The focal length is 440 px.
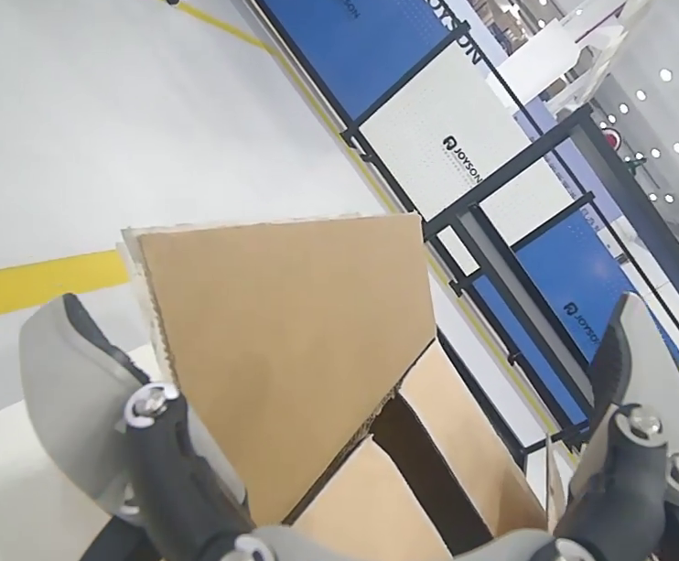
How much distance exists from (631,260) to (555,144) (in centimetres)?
246.7

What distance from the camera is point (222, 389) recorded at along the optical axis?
0.499 ft

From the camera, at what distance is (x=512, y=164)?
867 mm

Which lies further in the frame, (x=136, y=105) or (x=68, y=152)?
(x=136, y=105)

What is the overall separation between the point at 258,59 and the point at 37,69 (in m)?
1.753

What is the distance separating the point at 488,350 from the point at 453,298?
448 millimetres

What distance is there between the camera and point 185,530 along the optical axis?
67 millimetres

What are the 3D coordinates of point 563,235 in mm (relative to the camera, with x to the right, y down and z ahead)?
(1534, -310, 2830)

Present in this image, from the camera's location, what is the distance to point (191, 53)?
88.99 inches

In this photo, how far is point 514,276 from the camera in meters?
1.088

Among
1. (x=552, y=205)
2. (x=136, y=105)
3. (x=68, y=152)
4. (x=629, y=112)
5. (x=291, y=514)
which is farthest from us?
(x=629, y=112)

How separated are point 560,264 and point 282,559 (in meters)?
3.228

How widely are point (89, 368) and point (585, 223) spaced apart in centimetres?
319.3

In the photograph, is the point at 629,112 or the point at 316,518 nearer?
the point at 316,518

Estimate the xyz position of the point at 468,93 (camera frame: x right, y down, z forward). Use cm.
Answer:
(86.9, -126.6, 285.4)

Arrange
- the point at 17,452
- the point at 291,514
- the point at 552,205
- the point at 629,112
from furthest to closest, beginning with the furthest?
the point at 629,112 → the point at 552,205 → the point at 17,452 → the point at 291,514

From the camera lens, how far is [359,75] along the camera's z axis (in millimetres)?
3159

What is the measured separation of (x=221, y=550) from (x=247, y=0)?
405.5 cm

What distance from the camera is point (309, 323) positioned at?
0.208 meters

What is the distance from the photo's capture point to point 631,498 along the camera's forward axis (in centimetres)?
6.0

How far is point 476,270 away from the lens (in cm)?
315.9

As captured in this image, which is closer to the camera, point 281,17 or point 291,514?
point 291,514

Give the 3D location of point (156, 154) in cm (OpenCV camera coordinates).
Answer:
(-62.0, -43.2, 157.7)
